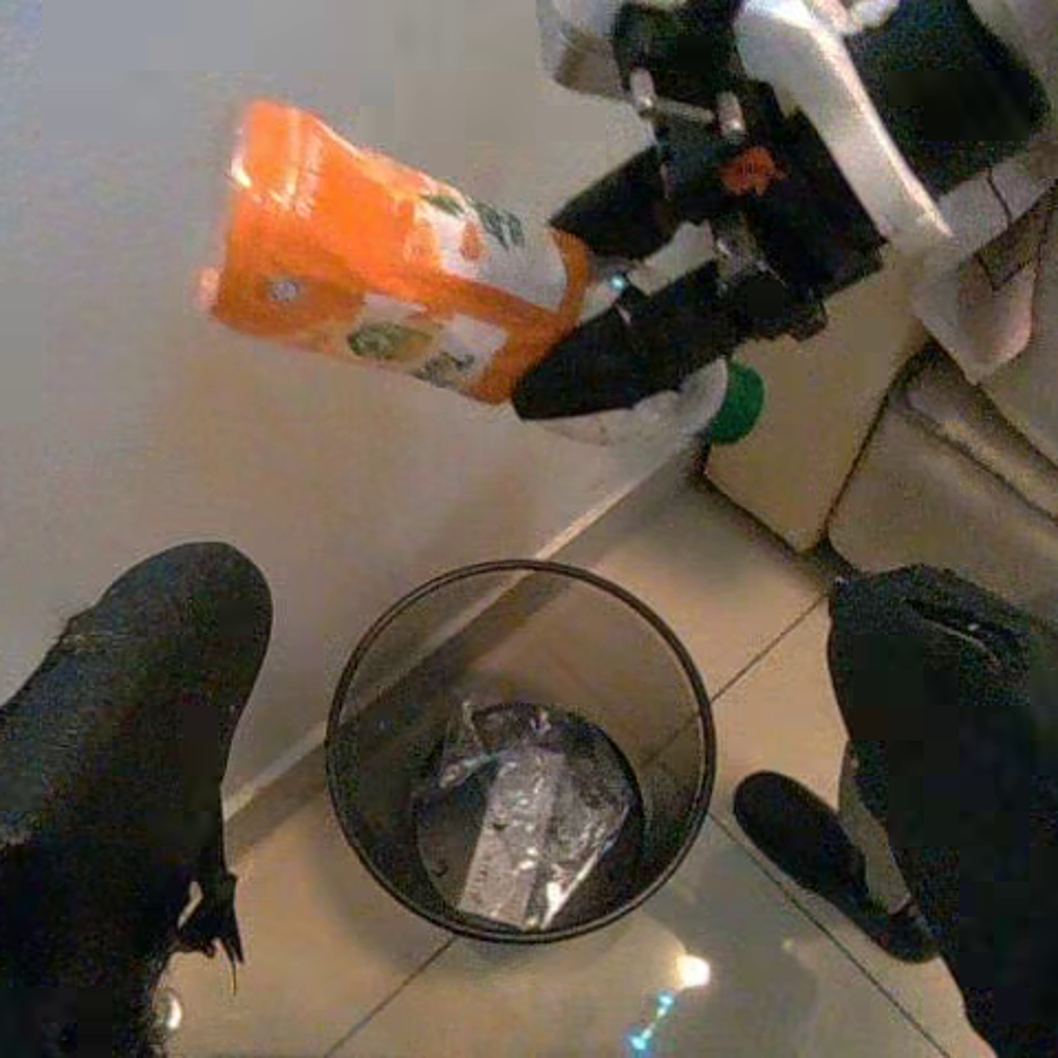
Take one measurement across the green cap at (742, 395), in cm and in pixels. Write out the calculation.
Actual size ≈ 2.6 cm
Edges: (729, 444), (751, 366)
Apparent size = sqrt((751 - 729)^2 + (444 - 366)^2) = 81 px
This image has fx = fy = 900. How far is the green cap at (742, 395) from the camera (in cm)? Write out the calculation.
Distance = focal length * actual size / apparent size = 900 * 2.6 / 81 = 28.9 cm
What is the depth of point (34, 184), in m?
0.327
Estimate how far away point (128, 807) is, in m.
0.068
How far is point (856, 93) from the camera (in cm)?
17.8
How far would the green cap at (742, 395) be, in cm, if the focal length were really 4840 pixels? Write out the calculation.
Distance = focal length * actual size / apparent size = 4840 * 2.6 / 81 = 155.4 cm
